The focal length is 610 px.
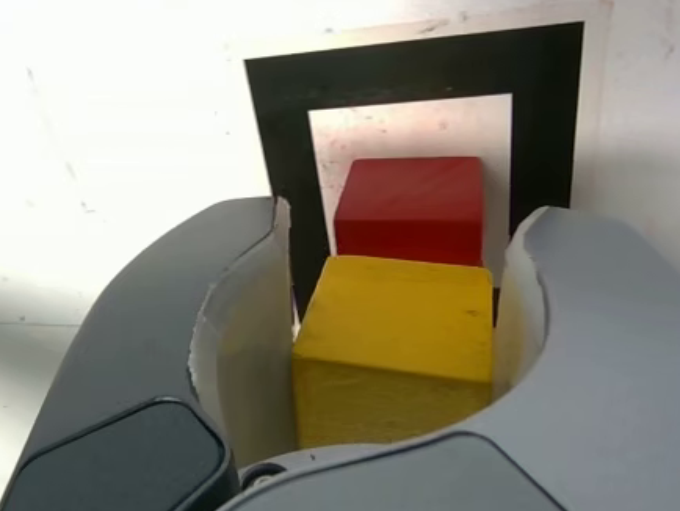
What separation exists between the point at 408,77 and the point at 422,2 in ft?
0.07

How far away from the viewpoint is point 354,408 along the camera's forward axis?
124mm

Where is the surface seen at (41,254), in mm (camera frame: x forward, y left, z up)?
(250, 127, 0)

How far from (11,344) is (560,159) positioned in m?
0.26

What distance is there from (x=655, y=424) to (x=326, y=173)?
0.15 m

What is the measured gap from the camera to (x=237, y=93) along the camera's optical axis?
0.645 feet

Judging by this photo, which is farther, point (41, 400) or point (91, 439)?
point (41, 400)

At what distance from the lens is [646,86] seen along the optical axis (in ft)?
0.58

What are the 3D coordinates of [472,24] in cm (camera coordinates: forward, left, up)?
(17.5, -3.7, 6.4)

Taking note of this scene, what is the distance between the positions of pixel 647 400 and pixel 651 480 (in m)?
0.01

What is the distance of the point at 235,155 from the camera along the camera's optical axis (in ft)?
0.69

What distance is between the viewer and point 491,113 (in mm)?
188

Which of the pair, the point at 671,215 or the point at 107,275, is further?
the point at 107,275

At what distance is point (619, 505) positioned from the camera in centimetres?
5.7

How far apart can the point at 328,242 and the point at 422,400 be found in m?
0.11

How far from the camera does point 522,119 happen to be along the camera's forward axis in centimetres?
18.8

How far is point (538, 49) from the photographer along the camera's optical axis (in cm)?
17.6

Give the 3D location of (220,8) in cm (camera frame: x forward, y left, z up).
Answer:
(18.3, 3.6, 7.5)

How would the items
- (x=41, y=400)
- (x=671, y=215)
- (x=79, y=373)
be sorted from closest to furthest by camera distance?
(x=79, y=373) < (x=671, y=215) < (x=41, y=400)

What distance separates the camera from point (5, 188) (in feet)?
0.77

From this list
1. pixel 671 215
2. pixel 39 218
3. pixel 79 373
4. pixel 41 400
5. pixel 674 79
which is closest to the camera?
pixel 79 373

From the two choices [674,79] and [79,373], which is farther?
[674,79]
